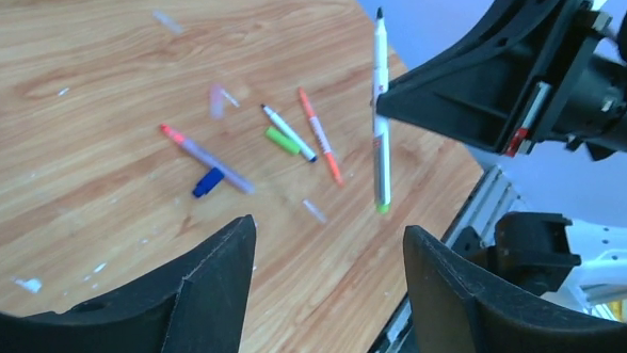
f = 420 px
Question: How far in the gripper's pointing direction does the green cap at (282, 141) lie beyond the fingertips?
Answer: roughly 24.1 cm

Question: hmm, the pale purple pen at (211, 162)... left of my hand or right?
Answer: left

Question: How far does the TCP still need to travel forward to reach the level of the pale purple pen at (211, 162)?
Answer: roughly 17.7 cm

Question: gap between jaw tips and the orange pen at (319, 134)?
Answer: roughly 35.7 cm

Question: Looking down the gripper's axis, how far ahead of the tips is the blue cap at (207, 182)?
Answer: roughly 15.2 cm

